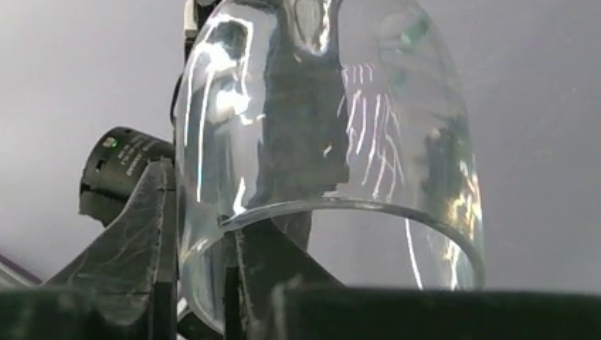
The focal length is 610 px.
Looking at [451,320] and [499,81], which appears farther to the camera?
[499,81]

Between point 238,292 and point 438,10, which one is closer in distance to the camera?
point 238,292

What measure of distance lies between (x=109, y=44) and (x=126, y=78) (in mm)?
47

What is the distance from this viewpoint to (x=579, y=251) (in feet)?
2.564

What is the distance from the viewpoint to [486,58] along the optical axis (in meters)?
0.725

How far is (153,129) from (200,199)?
2.154 feet

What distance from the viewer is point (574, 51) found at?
0.721 meters

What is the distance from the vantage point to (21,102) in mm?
749

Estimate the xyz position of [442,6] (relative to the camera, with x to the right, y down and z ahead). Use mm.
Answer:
(160, -188, 711)

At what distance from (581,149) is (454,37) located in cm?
19.5

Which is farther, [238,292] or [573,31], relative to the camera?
[573,31]

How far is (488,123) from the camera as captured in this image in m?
0.745

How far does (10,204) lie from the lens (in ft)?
2.583

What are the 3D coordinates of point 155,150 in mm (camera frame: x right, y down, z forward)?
(-81, -11, 334)

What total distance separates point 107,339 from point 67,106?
771 millimetres

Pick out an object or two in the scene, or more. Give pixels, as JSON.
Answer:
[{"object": "bowl", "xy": [336, 116]}]

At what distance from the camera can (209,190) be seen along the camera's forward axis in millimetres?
111

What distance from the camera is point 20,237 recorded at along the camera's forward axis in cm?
79.9
